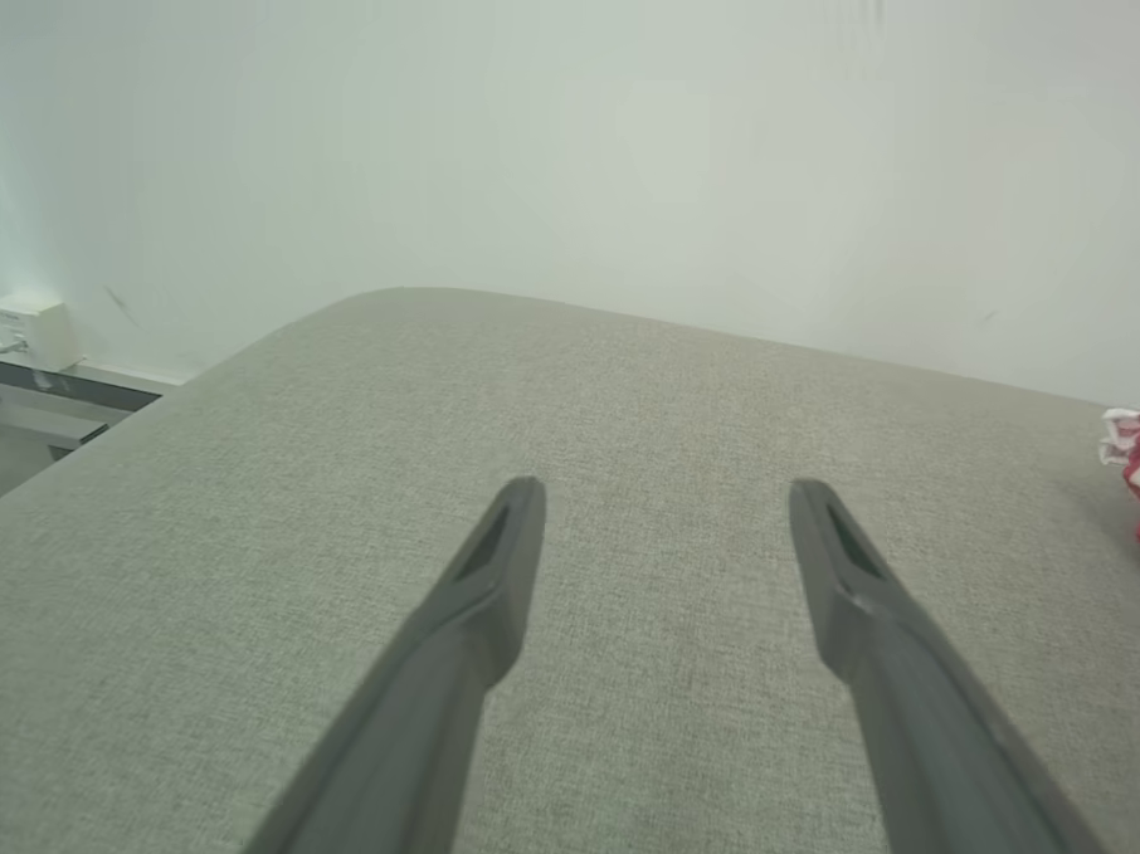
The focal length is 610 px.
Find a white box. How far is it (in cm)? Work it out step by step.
Pixel: (27, 316)
Edge pixels: (22, 294), (46, 370)
Size in pixels = √((46 − 22)² + (370 − 294)²) = 80 px
Physical size ≈ 10.4 cm
Depth = focal length × physical size ÷ size in pixels = 610 × 10.4 ÷ 80 = 79.3 cm
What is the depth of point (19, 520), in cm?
25.1
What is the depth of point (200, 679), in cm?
20.0
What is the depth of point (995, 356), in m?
0.635
